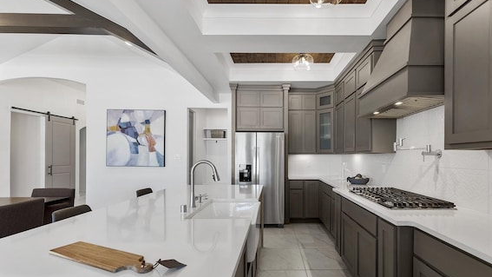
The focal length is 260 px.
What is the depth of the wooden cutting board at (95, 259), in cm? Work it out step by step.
Edge pixels: (53, 248), (151, 270)
True size ≈ 37.8 cm
Apparent size = √((151 - 53)² + (270 - 248)²) = 100 px
Depth = focal length · true size / apparent size = 260 · 37.8 / 100 = 98.3 cm
